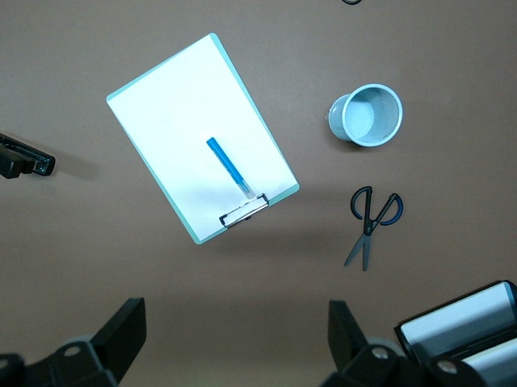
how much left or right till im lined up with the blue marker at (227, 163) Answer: 1.7 in to the left
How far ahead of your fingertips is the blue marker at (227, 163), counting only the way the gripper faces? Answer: 15.7 in
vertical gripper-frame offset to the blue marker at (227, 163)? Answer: 2.8 in up
